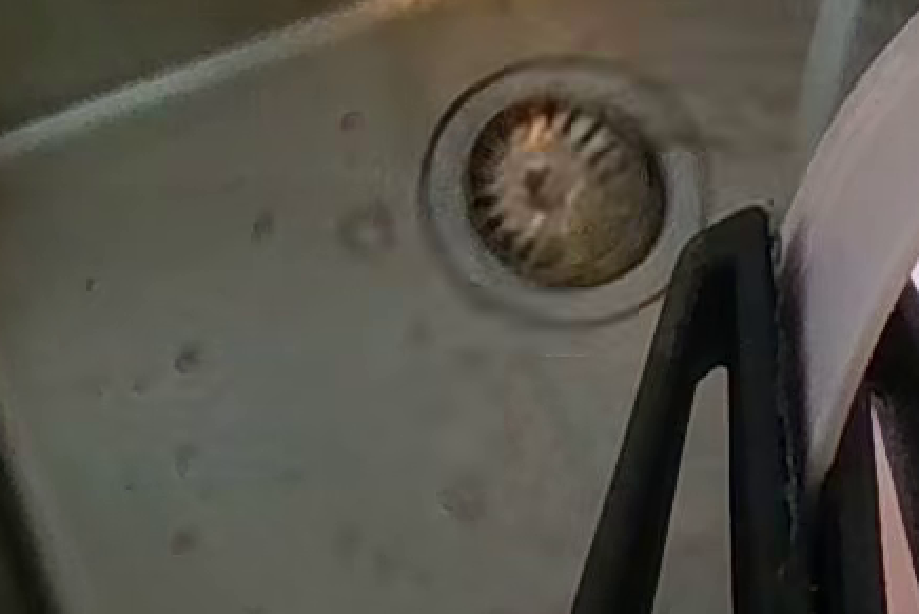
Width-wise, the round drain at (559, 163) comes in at 11.2 cm.
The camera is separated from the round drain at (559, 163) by 55.9 cm.
